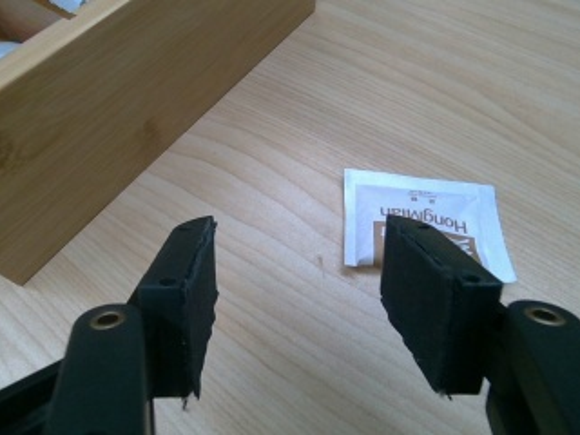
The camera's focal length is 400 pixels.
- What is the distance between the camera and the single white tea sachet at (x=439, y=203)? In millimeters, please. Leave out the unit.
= 176
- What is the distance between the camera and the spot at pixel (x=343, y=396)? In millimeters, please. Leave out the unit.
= 143
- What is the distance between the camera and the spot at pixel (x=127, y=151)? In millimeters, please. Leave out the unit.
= 173
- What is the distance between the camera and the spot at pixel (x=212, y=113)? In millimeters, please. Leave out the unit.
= 209
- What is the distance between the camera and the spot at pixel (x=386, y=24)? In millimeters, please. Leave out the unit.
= 247
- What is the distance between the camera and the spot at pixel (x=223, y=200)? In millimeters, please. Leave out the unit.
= 182
